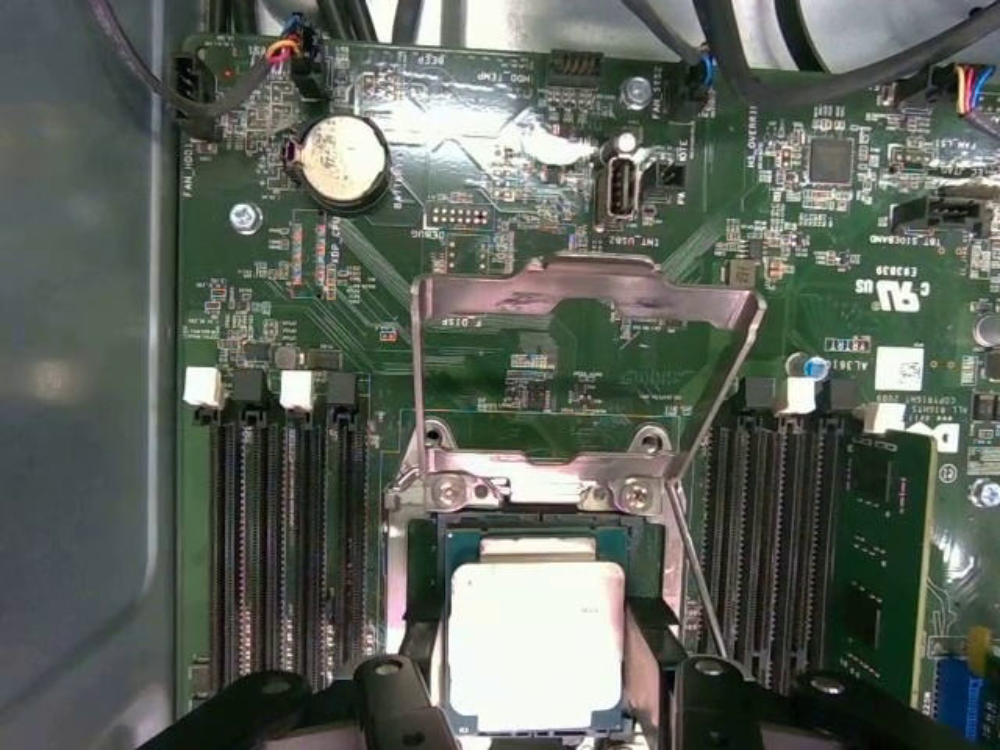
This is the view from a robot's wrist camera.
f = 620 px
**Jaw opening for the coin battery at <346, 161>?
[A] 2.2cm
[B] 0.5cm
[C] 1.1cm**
A

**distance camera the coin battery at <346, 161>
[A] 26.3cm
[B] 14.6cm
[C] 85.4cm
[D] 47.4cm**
B

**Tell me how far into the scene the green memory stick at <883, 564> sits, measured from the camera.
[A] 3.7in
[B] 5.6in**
B

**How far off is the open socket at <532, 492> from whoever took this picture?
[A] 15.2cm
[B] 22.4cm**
A

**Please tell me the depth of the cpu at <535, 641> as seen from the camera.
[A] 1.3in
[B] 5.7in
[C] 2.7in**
B

